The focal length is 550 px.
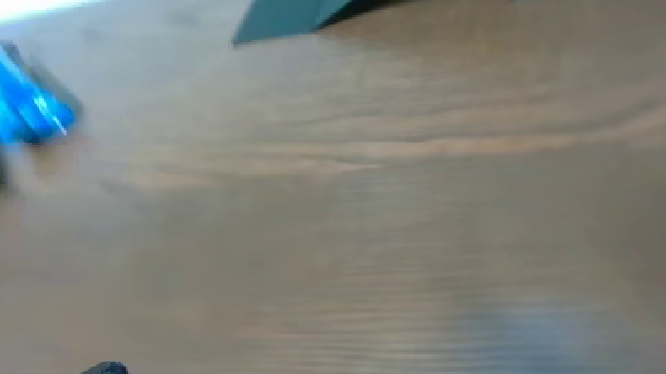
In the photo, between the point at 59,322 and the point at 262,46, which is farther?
the point at 262,46

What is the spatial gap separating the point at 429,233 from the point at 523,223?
4.8 cm

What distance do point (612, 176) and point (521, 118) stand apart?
69mm

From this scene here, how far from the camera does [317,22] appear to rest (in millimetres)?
472

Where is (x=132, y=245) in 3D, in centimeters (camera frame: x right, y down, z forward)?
(-12.1, 3.6, 34.7)

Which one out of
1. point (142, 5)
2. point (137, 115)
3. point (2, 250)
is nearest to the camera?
point (2, 250)

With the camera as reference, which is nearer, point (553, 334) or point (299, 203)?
point (553, 334)

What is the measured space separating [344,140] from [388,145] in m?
0.03

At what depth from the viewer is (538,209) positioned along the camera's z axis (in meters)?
0.27

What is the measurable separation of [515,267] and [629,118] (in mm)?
118

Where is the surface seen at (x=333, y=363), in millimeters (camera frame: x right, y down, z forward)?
(1, 80, 247)

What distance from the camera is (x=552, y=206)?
10.54 inches

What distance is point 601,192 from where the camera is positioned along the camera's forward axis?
0.26 metres

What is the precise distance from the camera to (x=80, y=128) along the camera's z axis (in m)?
0.47

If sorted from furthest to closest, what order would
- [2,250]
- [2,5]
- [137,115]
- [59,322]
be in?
[2,5] > [137,115] > [2,250] > [59,322]

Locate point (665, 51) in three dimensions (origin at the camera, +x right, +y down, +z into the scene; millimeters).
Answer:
(207, -85, 321)

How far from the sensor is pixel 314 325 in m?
0.27

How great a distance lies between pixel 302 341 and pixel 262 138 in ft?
0.54

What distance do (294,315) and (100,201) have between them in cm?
18.8

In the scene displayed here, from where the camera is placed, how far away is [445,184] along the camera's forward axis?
0.30m

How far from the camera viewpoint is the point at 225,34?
512 millimetres

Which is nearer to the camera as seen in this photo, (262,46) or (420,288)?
(420,288)

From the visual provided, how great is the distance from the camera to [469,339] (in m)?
0.23
